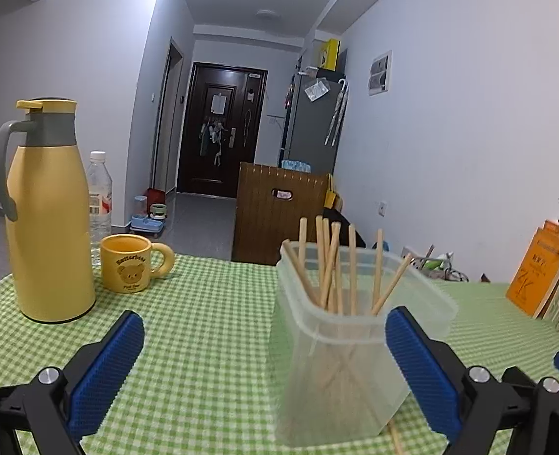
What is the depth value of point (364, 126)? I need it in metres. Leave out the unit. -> 2.43
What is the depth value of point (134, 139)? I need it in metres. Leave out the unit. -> 2.46
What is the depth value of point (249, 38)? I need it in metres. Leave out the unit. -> 3.90
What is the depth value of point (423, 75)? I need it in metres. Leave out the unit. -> 1.52
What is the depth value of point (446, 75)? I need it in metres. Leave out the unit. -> 1.30
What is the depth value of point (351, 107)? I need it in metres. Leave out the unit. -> 2.75
